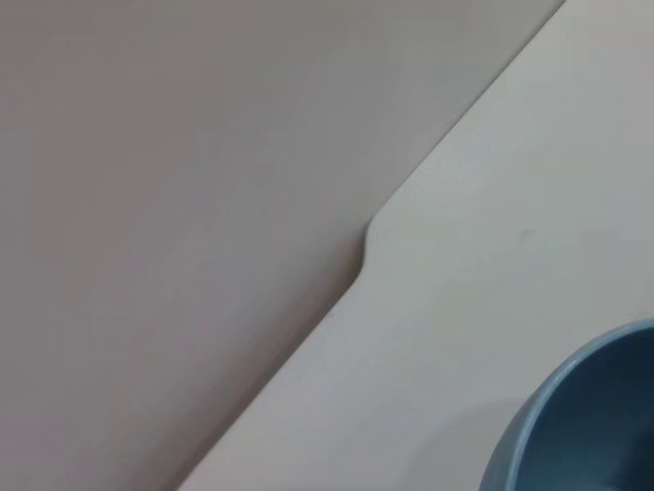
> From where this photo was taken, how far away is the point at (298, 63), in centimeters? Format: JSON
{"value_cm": 33.0}
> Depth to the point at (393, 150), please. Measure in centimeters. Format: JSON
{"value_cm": 44.2}
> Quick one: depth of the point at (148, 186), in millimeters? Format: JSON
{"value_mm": 280}
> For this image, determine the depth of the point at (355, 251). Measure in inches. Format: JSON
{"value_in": 17.6}
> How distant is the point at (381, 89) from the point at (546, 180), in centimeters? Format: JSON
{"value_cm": 13.8}
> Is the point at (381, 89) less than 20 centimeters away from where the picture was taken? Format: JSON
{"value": false}
